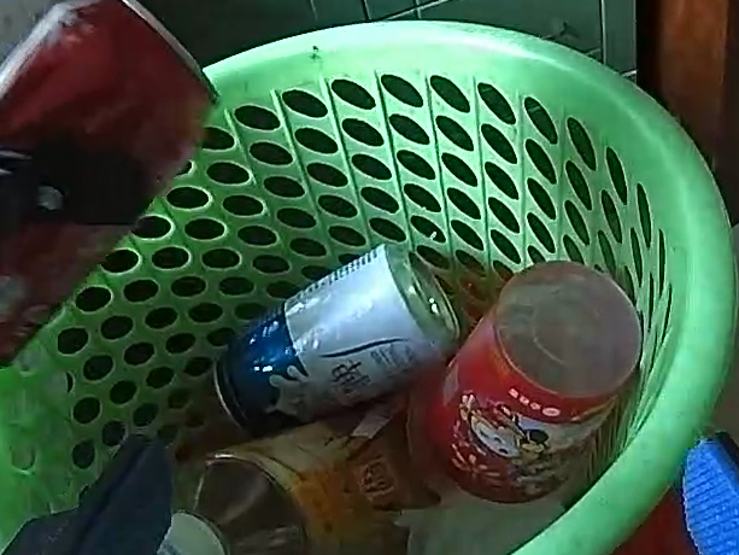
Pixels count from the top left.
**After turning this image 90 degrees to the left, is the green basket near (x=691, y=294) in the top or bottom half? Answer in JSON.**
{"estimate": "top"}

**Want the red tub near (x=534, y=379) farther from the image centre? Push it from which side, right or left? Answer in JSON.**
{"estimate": "left"}

